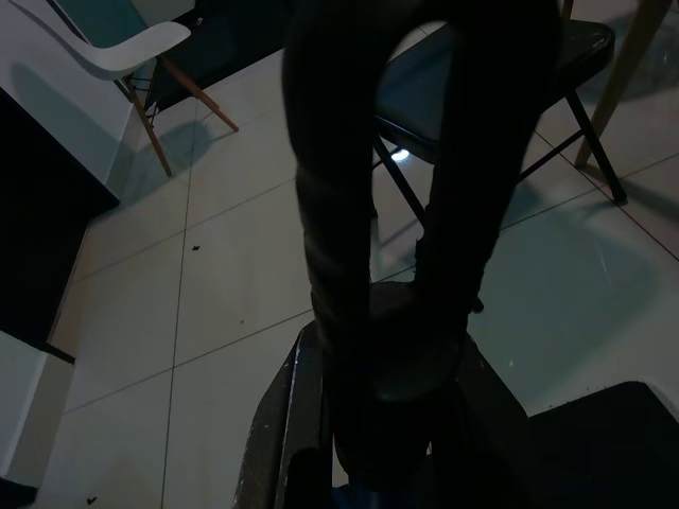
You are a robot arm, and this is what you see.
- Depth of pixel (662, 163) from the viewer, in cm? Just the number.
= 93.1
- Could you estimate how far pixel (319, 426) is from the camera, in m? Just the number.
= 0.068
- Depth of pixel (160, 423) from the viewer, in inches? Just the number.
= 39.6
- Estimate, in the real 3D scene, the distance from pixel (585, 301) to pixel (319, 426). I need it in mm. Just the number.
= 891
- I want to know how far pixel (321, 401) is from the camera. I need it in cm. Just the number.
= 7.3
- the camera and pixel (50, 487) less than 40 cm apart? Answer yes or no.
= No
